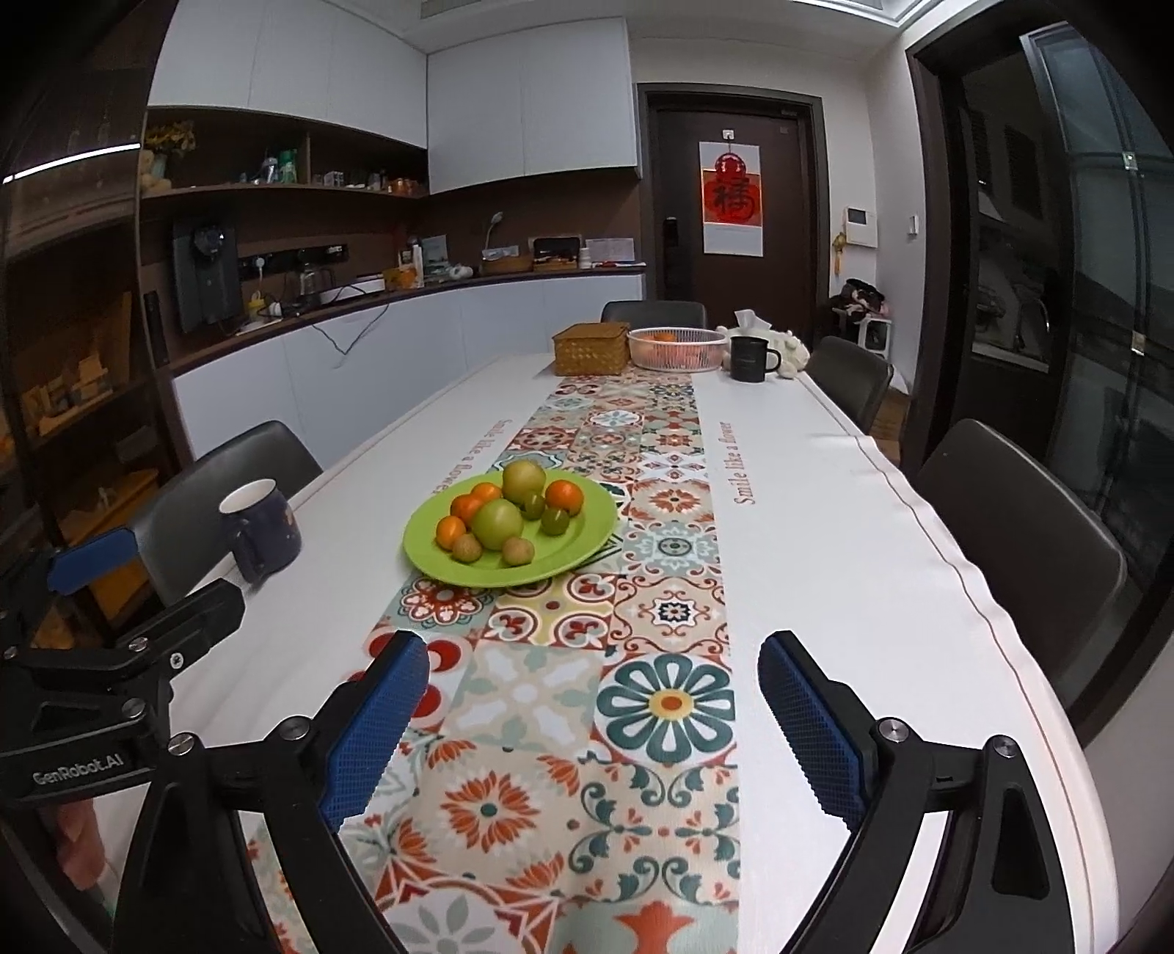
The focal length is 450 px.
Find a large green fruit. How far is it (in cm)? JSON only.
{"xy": [499, 521], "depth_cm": 41.2}
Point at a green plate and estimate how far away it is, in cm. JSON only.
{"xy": [556, 555], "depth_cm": 41.2}
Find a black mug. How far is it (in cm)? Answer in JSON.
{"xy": [258, 521], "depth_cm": 38.2}
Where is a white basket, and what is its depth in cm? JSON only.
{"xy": [695, 349], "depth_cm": 100.5}
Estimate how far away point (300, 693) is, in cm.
27.8
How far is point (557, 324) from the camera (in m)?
2.01
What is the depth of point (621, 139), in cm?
151.1
